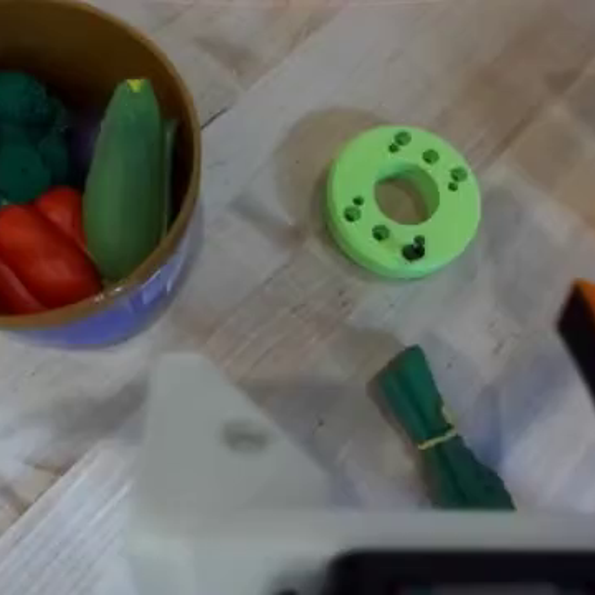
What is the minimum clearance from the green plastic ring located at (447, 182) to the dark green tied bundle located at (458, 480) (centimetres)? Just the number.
4.2
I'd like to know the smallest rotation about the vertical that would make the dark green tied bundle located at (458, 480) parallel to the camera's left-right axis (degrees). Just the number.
60
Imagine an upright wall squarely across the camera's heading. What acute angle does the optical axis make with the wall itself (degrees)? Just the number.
22
